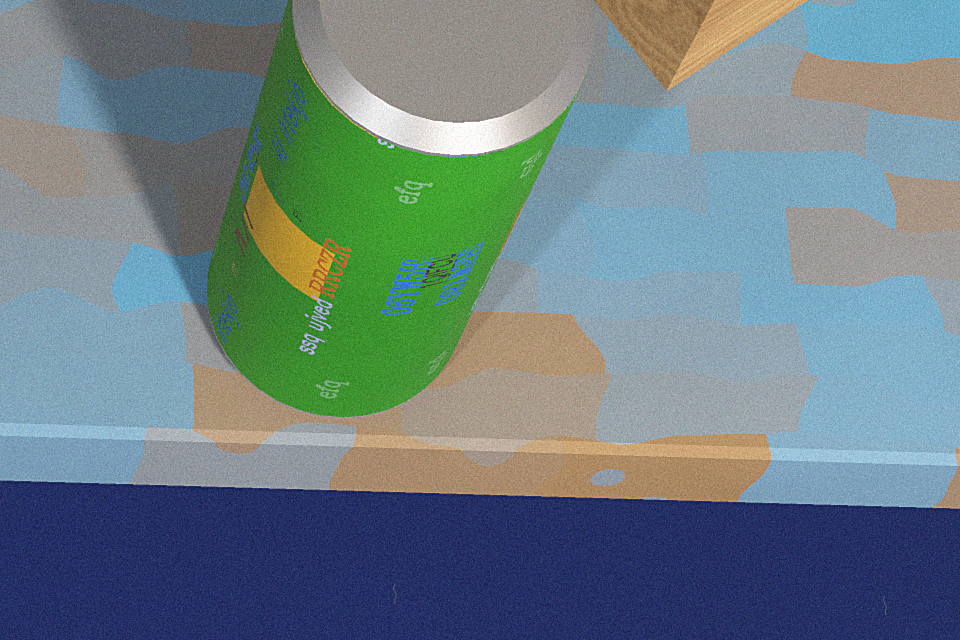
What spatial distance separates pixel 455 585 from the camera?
1.59m

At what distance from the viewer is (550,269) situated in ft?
2.47

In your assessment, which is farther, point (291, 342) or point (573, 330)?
point (573, 330)

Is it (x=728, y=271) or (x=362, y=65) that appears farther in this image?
(x=728, y=271)

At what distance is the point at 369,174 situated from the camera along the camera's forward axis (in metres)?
0.62

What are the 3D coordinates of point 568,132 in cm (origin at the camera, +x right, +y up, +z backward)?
(1.9, 4.0, -76.6)

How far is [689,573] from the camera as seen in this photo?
63.45 inches

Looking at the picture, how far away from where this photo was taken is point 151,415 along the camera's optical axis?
2.374ft

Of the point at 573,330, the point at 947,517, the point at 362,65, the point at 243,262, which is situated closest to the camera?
the point at 362,65

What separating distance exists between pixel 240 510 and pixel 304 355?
2.916ft

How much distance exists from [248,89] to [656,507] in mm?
885

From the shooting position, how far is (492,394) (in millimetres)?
739

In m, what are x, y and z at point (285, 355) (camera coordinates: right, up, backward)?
(-0.038, -0.007, -0.705)

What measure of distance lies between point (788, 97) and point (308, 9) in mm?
190

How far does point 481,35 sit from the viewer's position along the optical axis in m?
0.62

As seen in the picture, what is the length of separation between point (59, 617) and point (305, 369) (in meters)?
0.86

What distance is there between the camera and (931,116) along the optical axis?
2.572 feet
